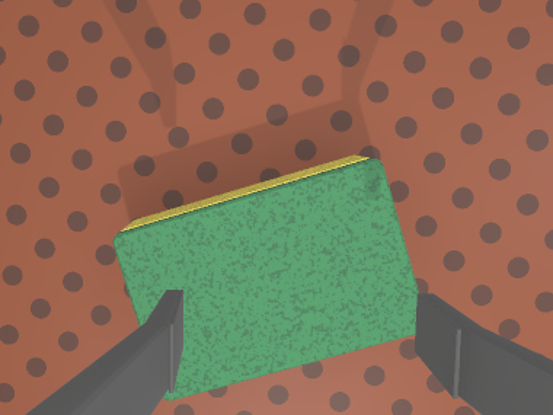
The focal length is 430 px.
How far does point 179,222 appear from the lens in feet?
0.546

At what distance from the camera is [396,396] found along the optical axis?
0.221 meters

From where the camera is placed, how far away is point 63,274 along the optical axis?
19.6 centimetres

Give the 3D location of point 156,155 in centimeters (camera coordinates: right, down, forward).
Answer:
(-5.6, -2.5, 19.1)

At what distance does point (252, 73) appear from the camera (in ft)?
0.619

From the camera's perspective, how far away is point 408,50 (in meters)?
0.194

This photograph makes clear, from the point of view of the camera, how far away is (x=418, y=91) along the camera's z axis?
0.197 m

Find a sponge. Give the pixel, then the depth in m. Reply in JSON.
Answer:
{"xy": [275, 273], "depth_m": 0.173}

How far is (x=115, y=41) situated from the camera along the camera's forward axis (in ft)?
0.591

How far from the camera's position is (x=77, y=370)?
20.5 cm
